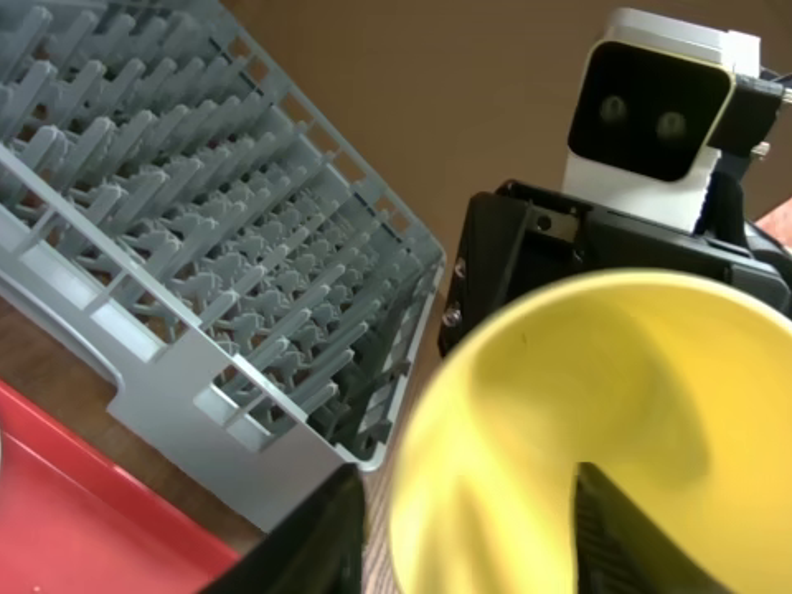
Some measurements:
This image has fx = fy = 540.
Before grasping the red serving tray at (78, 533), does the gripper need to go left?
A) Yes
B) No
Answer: A
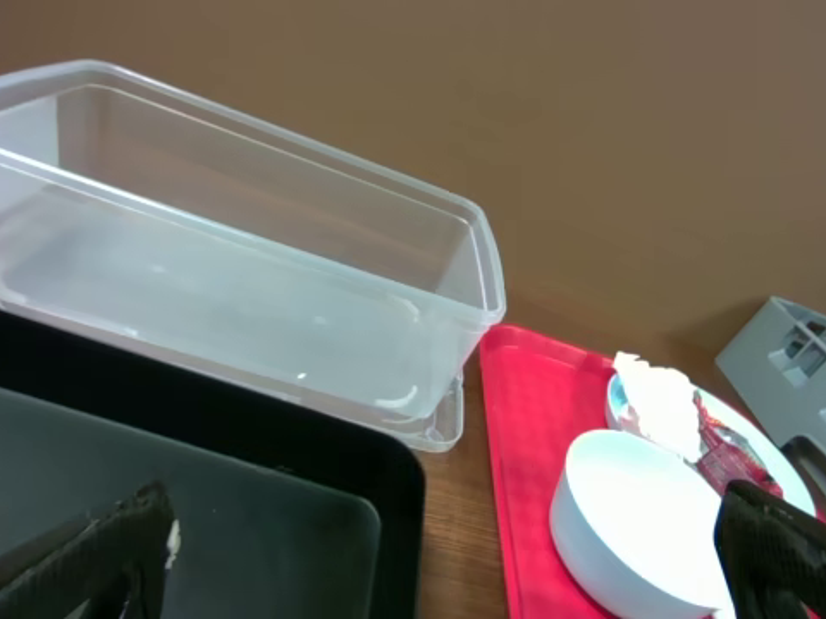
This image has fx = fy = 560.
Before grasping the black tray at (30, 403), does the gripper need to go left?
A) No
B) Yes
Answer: B
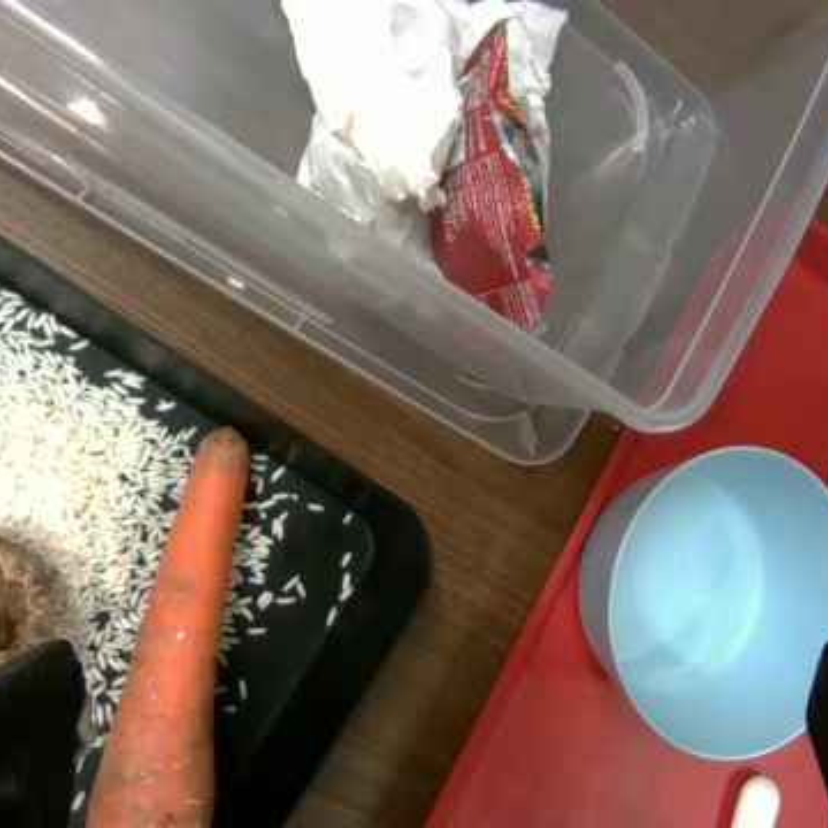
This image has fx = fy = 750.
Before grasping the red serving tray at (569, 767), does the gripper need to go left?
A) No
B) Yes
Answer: A
